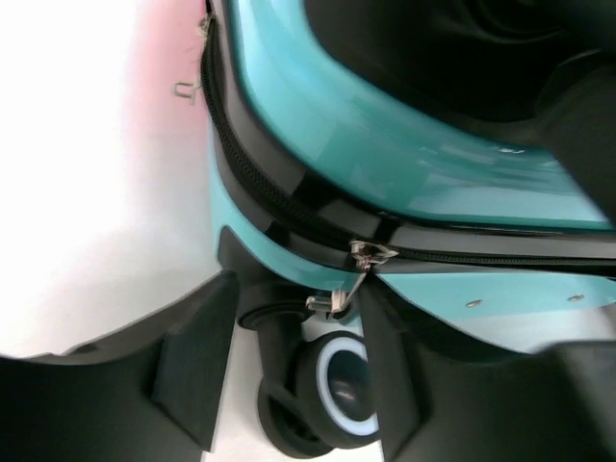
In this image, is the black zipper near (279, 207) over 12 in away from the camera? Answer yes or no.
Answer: No
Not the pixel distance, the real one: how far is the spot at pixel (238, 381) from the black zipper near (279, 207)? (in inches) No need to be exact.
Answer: 5 in
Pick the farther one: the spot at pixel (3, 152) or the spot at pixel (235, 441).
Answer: The spot at pixel (3, 152)
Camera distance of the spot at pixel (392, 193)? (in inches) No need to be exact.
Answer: 4 in
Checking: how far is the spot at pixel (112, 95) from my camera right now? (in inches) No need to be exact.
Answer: 11 in
